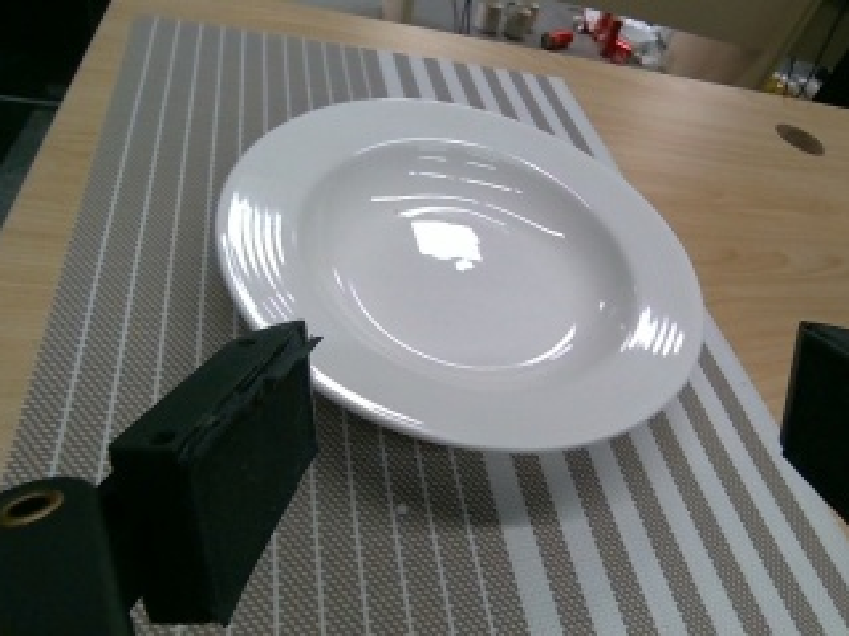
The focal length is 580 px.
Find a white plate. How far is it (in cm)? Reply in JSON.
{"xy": [481, 268], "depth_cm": 27.9}
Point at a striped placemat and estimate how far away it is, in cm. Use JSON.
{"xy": [653, 533], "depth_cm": 21.9}
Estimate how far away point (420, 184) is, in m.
0.296
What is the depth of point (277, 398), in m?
0.076
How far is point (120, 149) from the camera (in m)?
0.274
